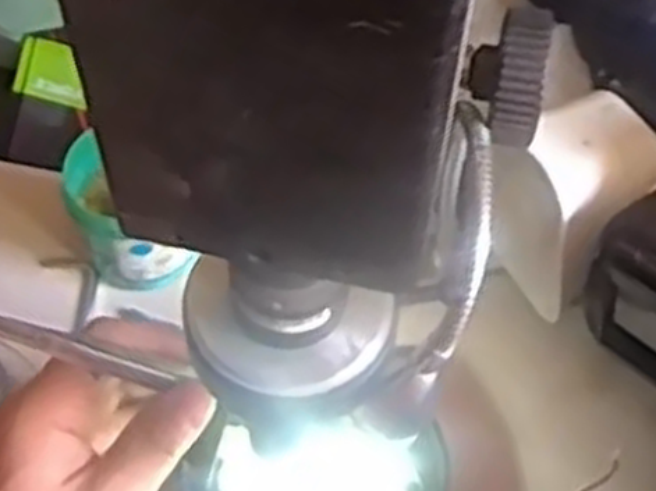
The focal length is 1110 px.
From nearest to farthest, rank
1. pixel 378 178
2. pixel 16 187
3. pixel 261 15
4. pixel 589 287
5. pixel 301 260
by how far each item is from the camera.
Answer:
pixel 261 15, pixel 378 178, pixel 301 260, pixel 589 287, pixel 16 187

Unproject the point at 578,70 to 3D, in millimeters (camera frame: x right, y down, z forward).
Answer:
(240, -170, 1083)

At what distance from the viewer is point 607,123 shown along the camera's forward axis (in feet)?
1.617

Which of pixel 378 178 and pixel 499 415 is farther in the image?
pixel 499 415

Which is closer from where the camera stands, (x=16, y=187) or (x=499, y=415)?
(x=499, y=415)

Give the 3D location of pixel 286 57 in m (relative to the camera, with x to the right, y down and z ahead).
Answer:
(-0.007, -0.029, 0.171)

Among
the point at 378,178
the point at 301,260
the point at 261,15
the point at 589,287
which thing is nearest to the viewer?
the point at 261,15

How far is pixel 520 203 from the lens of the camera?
1.673 feet

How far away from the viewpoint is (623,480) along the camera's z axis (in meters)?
0.499

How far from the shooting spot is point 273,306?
0.272 meters

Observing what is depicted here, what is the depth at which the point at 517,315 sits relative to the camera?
552 mm

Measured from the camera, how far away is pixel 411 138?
0.606 feet

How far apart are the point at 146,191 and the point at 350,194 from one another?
42 millimetres

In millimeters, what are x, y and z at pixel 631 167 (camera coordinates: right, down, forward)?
(128, -34, 481)

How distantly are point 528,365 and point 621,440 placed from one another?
0.179 ft

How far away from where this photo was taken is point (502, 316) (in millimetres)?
553

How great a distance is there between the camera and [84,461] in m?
0.410

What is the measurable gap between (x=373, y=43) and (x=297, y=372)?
0.458 ft

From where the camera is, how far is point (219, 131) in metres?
0.194

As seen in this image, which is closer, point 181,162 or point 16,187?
point 181,162
